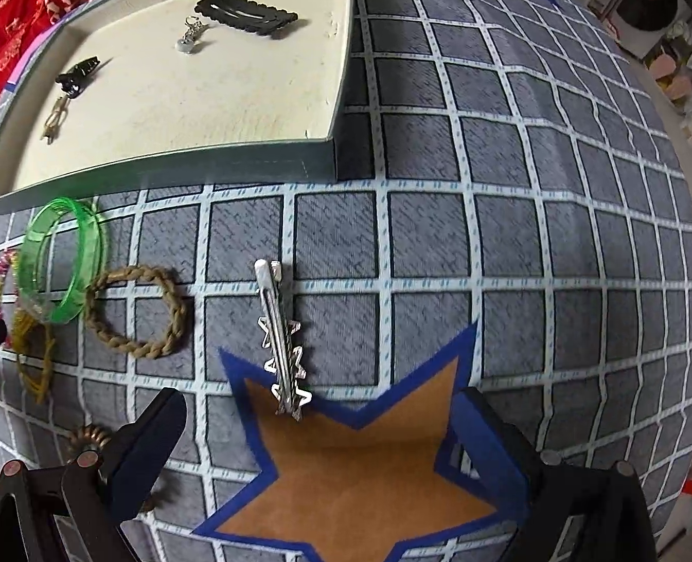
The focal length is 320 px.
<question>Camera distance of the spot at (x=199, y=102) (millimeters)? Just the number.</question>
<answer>137</answer>
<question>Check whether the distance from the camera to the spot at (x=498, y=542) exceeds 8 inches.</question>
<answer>no</answer>
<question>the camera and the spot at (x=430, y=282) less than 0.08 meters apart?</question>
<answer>no</answer>
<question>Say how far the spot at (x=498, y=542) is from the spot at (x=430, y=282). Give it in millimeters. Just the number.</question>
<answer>143</answer>
